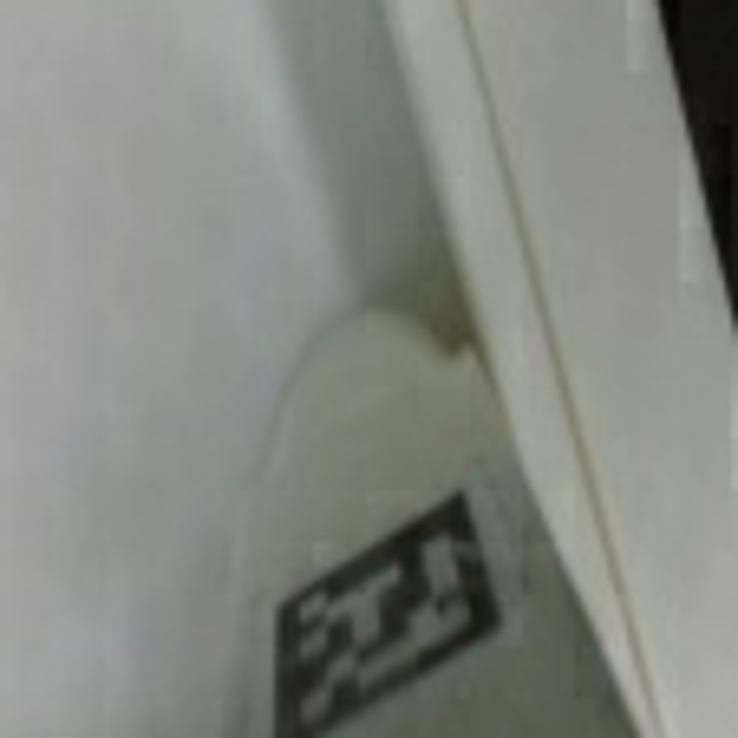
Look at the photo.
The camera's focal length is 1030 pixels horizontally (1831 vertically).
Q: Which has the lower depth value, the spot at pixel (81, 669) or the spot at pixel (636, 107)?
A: spot at pixel (636, 107)
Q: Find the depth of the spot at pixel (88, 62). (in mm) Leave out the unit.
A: 141
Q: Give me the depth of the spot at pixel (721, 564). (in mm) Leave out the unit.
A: 131
